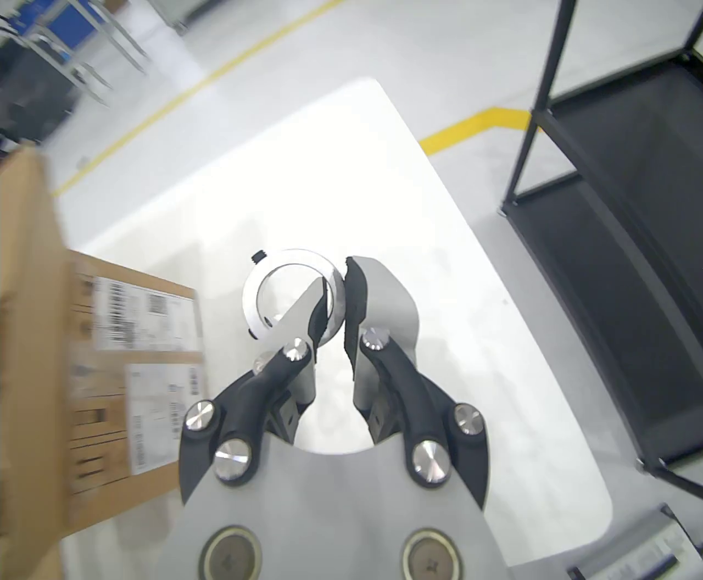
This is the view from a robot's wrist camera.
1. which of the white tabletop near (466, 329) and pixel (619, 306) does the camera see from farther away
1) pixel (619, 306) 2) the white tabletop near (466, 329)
1) pixel (619, 306)
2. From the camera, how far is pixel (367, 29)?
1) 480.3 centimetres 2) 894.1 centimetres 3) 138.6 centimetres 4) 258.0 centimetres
3) 138.6 centimetres
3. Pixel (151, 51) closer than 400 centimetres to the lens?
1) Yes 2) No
1) Yes
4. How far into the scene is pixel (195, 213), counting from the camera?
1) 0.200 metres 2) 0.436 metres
2) 0.436 metres
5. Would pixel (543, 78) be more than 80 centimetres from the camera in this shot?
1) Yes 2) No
2) No
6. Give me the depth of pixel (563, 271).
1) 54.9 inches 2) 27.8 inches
2) 27.8 inches
